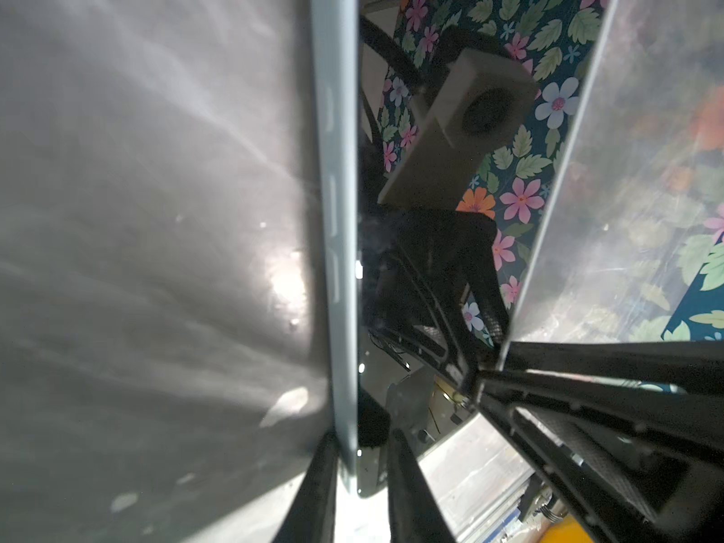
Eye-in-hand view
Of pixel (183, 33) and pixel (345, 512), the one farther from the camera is pixel (345, 512).
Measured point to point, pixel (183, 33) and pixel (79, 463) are 2.8 in apart.
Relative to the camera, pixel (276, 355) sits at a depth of 2.8 in.
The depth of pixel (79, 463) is 2.2 in.
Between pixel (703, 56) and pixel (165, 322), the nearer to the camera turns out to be pixel (165, 322).
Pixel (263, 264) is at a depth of 2.4 in.
